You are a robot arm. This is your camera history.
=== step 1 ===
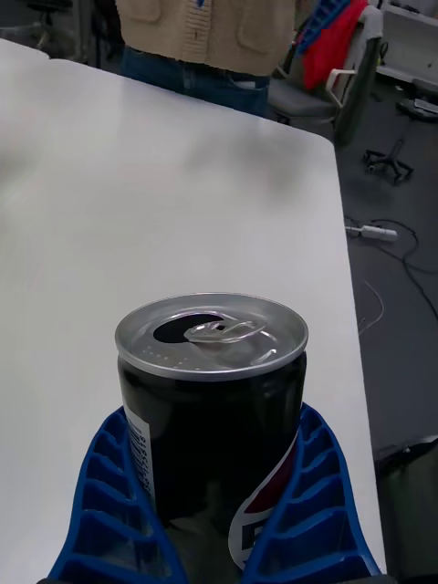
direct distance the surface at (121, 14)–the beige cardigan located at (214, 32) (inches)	7.9
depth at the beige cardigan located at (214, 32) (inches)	24.9
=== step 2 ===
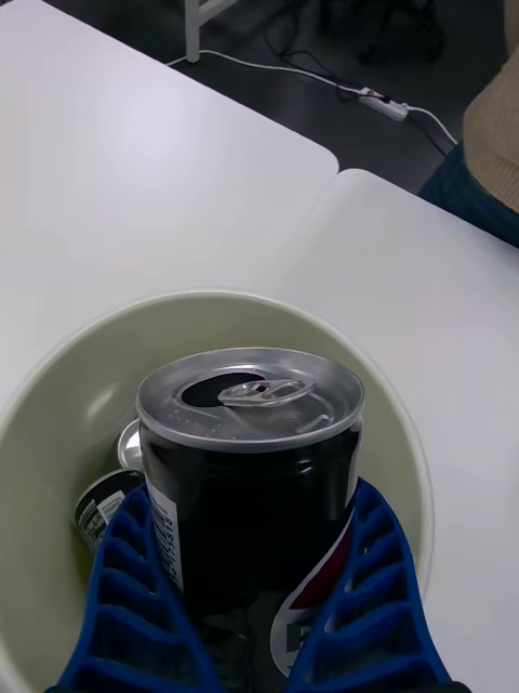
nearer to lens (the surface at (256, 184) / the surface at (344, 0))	surface at (256, 184)
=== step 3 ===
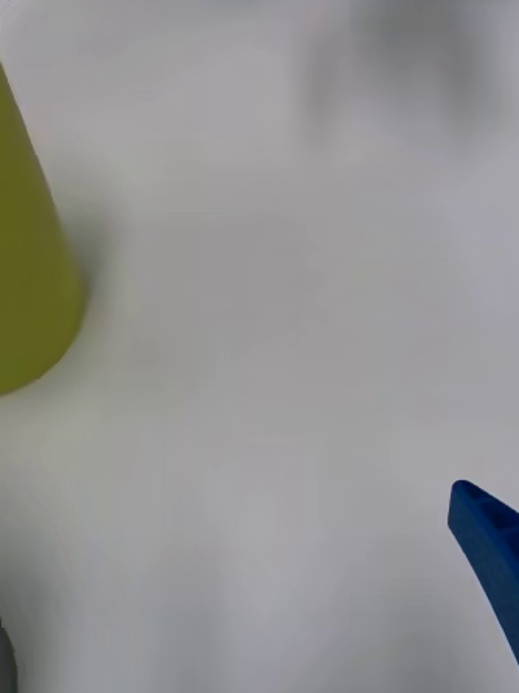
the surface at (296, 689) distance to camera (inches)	13.6
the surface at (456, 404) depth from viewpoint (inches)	16.5
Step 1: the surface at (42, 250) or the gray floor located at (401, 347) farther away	gray floor located at (401, 347)
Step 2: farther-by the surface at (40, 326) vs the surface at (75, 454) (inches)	7.5
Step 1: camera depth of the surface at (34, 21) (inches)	118.2
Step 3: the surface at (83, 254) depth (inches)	20.2
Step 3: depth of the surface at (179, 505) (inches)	15.8
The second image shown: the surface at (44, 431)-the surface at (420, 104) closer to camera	surface at (44, 431)
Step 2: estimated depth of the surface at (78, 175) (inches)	21.6
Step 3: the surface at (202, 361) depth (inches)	17.9
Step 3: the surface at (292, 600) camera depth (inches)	14.5
